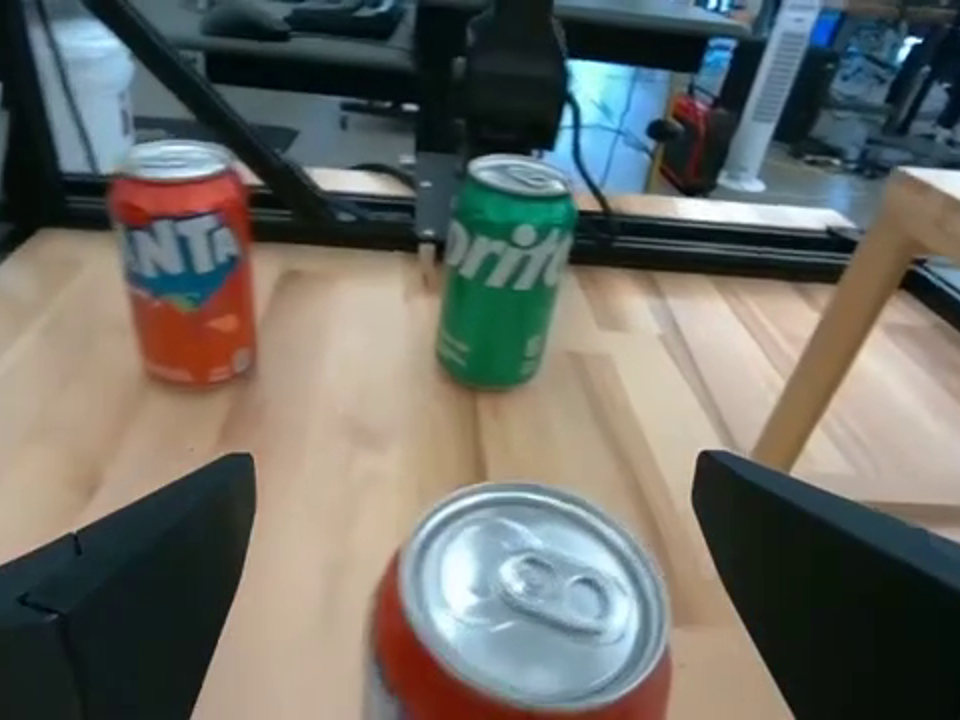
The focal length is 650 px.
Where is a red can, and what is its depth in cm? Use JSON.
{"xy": [525, 599], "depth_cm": 12.7}
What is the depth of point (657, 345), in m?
0.446
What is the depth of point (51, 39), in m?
0.482
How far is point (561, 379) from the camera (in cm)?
40.3
